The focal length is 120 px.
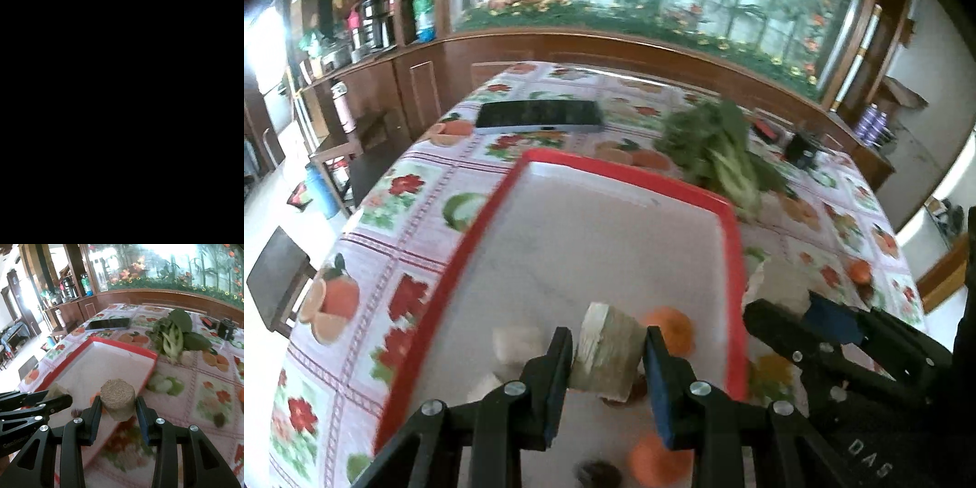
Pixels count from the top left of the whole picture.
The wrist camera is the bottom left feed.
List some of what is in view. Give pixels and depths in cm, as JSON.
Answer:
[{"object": "tan cylinder", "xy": [117, 399], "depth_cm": 10.5}]

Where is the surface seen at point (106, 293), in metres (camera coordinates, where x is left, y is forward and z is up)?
(0.173, 1.126, 0.829)

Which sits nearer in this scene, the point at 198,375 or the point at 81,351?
the point at 198,375

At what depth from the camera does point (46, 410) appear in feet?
0.32

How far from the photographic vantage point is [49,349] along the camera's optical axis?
1.90 m

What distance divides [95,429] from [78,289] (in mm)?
1612

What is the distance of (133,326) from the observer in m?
0.38

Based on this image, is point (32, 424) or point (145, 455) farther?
point (145, 455)

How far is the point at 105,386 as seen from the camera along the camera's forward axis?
0.12m

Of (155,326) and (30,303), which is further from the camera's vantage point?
(30,303)

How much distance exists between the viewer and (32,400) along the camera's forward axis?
0.12 metres

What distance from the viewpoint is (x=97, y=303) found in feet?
4.14

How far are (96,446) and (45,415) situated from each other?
0.10 meters

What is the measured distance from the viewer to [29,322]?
2466 mm

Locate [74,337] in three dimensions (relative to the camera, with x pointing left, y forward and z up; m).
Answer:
(0.174, 0.392, 0.105)

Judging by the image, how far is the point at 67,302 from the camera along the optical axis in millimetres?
1232

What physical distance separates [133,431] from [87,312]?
4.824ft

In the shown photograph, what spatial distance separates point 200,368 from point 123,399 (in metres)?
0.21
